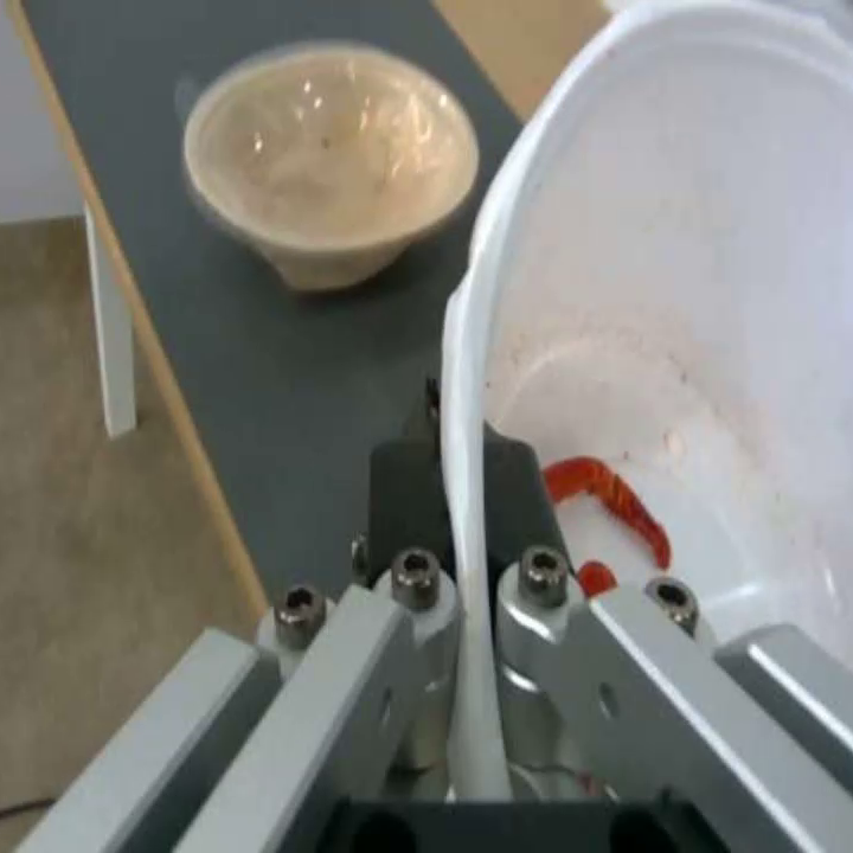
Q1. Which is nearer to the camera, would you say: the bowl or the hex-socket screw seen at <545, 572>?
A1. hex-socket screw

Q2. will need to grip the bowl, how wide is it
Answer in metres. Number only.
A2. 0.151

